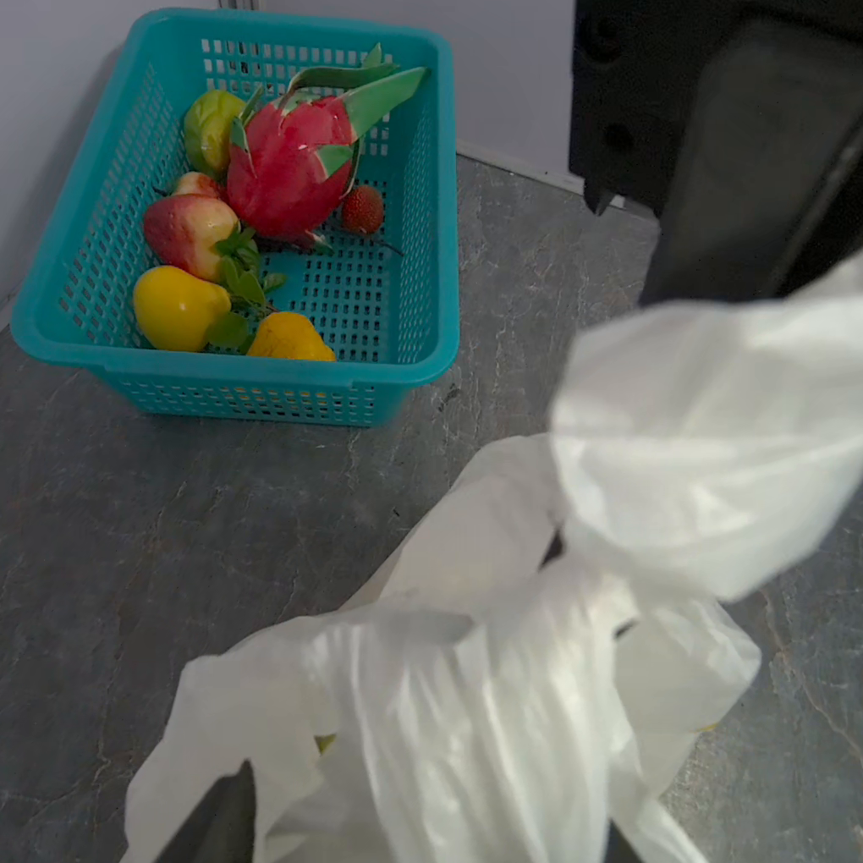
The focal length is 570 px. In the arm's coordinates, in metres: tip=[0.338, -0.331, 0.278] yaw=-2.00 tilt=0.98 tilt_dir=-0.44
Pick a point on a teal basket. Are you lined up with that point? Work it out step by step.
Teal basket: at (91, 275)
Going straight down, the gripper lands at: (380, 814)
Gap right in the picture: about -0.193 m
Gap up in the picture: about 0.306 m
Picture right, in the arm's axes = (cos(yaw), sin(yaw)) = (cos(-2.00), sin(-2.00)) = (-0.416, -0.909)
Picture up, in the arm's axes = (-sin(yaw), cos(yaw)) = (0.909, -0.416)
Move = gap right * picture right + gap up * picture up = -0.193 * (-0.416, -0.909) + 0.306 * (0.909, -0.416) = (0.358, 0.048) m
Goal = tip + move = (0.338, -0.331) + (0.358, 0.048) = (0.696, -0.283) m
Distance to move = sqrt(0.358^2 + 0.048^2) = 0.361 m
Lined up (within 0.02 m)? 0.361 >= 0.02, so no
